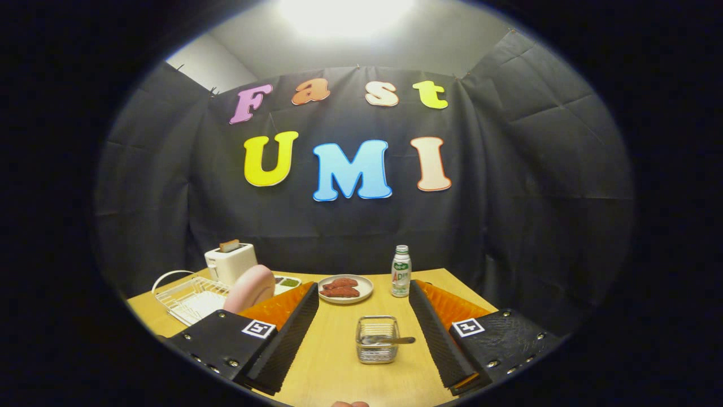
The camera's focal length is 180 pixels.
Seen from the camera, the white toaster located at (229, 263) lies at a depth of 47 centimeters.
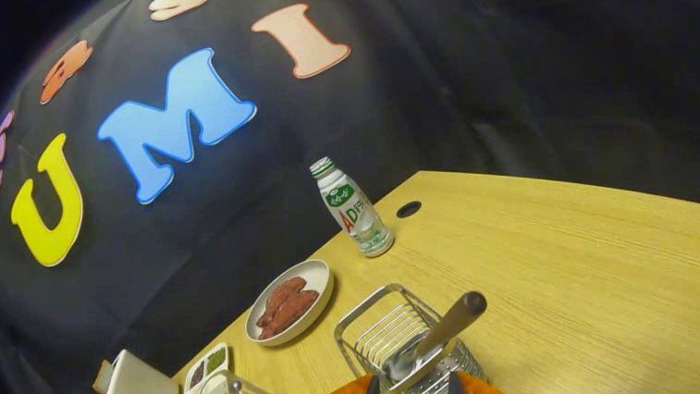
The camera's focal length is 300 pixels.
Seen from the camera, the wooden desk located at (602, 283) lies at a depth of 19 centimeters.
